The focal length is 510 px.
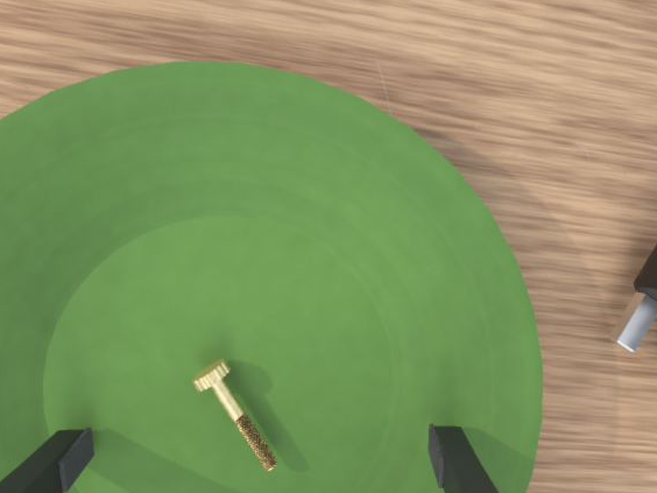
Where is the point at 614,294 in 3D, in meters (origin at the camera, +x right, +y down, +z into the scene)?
(0.087, 0.015, 0.153)

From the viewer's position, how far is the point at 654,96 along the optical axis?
0.491 ft

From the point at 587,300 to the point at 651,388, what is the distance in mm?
36

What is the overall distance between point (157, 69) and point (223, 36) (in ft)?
0.092

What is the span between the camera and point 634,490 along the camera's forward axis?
158mm

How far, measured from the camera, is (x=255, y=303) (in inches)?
5.45

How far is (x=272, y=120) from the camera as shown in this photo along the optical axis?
4.86 inches

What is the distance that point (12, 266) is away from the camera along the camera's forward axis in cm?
12.5

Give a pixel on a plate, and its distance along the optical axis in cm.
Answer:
[179,276], 13.6 cm

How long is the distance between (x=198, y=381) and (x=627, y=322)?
0.119m

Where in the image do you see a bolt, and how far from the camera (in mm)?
[234,409], 133 mm

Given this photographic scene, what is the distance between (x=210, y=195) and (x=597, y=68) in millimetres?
118

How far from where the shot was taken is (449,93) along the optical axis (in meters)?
0.144

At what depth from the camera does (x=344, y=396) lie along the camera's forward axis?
143mm

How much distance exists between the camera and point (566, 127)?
148mm

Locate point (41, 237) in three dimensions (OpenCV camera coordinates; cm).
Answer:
(-7.0, -0.2, 12.6)
